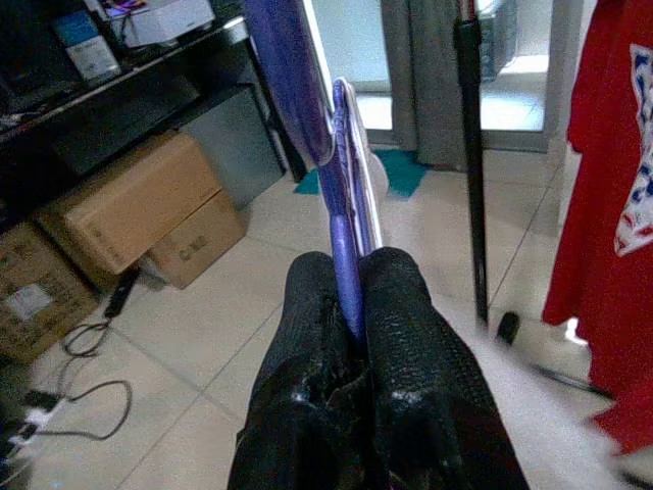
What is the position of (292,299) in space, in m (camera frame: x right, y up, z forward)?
(-0.006, -0.011, 0.077)

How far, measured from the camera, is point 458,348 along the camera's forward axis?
63mm

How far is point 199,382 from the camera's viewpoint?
1091 mm

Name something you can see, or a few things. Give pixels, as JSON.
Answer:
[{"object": "purple hanger", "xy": [323, 163]}]

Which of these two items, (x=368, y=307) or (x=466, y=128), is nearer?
(x=368, y=307)

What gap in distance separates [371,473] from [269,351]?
0.082ft

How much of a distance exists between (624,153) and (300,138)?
525 millimetres

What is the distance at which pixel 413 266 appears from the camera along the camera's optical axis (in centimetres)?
8.6

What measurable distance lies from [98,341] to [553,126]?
1.632 m

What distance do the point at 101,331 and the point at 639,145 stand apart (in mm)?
1516

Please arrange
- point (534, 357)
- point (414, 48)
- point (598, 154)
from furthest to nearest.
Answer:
point (414, 48) → point (534, 357) → point (598, 154)

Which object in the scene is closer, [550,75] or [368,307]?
[368,307]

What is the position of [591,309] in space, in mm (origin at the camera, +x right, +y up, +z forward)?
(406, -106, 630)

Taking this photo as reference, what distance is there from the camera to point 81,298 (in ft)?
4.849

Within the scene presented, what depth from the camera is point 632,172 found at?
45.6cm

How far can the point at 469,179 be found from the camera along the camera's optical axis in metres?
0.617

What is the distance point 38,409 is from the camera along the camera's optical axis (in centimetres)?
118.4

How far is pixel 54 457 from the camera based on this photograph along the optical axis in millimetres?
1050
